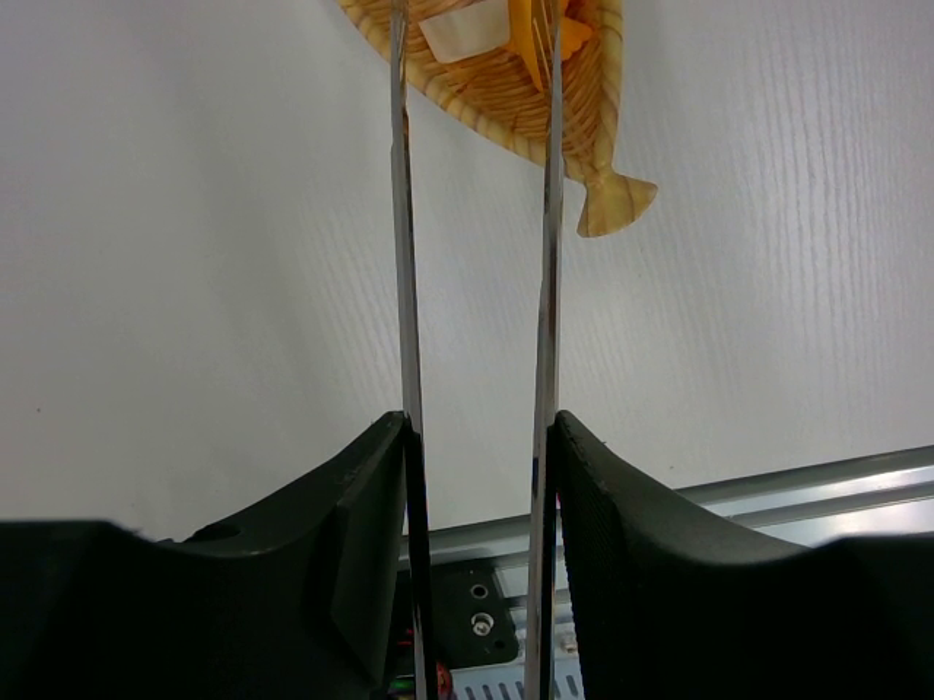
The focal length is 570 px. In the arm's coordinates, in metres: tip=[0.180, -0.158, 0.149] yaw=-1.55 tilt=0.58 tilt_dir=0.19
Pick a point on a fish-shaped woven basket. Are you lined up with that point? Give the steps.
Fish-shaped woven basket: at (485, 91)
Spot straight below the gripper: (513, 306)
Offset right in the image: about -0.010 m
Offset up in the image: about 0.095 m
Image right, in the arm's axes = (cos(yaw), sin(yaw)) = (cos(-1.55), sin(-1.55)) = (0.021, -1.000)
Image up, in the arm's axes = (-sin(yaw), cos(yaw)) = (1.000, 0.021)
Move = offset right * image right + offset up * image up = -0.010 * (0.021, -1.000) + 0.095 * (1.000, 0.021) = (0.095, 0.012) m
New position = tip + move = (0.180, -0.158) + (0.095, 0.012) = (0.275, -0.146) m
Distance to move = sqrt(0.095^2 + 0.012^2) = 0.096 m
Lined up (within 0.02 m)? 0.096 >= 0.02, so no
